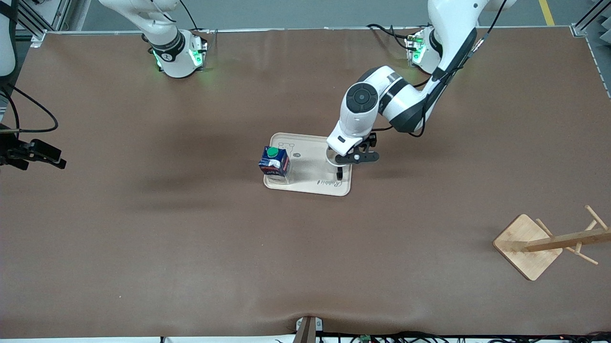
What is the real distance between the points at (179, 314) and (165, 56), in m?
0.90
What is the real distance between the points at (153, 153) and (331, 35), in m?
0.86
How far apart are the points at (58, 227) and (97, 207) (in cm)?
13.8
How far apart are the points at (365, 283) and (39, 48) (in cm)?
163.8
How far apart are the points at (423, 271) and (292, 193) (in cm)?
49.6
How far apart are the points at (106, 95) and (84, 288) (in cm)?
74.0
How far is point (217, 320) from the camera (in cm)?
96.6
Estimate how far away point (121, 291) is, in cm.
99.9
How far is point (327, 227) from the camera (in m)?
1.06
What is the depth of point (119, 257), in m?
1.04
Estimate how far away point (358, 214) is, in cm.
107.0
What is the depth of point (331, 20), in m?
2.41
